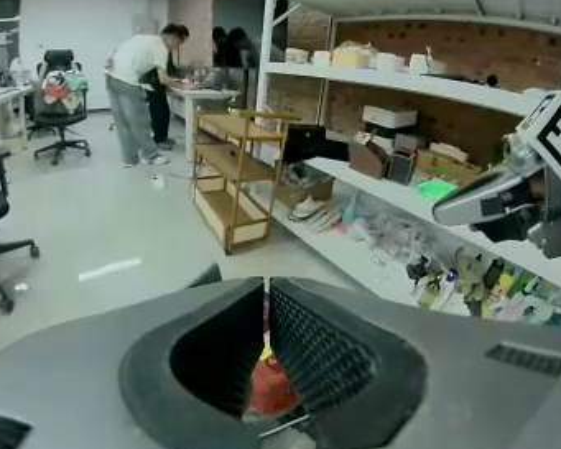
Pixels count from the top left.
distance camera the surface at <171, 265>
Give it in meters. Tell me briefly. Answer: The camera sees the surface at <171, 265> at a depth of 1.30 metres.
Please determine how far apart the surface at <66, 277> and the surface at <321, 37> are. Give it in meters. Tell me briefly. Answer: The distance of the surface at <66, 277> from the surface at <321, 37> is about 2.30 metres.
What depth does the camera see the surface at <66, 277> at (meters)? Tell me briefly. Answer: The distance between the lens and the surface at <66, 277> is 1.06 metres.
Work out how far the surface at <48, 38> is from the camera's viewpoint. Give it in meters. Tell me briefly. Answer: The depth of the surface at <48, 38> is 2.68 metres.
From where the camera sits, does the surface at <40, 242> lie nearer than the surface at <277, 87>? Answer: Yes.
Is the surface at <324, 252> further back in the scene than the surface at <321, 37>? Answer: No.
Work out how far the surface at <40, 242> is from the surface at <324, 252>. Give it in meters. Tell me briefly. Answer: Measured point to point, the surface at <40, 242> and the surface at <324, 252> are 1.66 metres apart.
